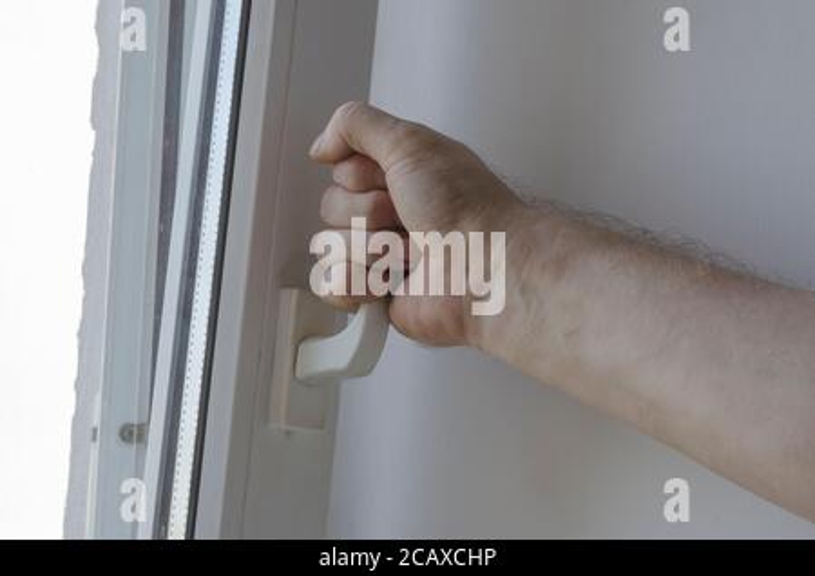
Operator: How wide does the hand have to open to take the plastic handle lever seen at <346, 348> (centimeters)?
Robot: 2.2 centimeters
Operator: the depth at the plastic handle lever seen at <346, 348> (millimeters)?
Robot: 616 millimeters
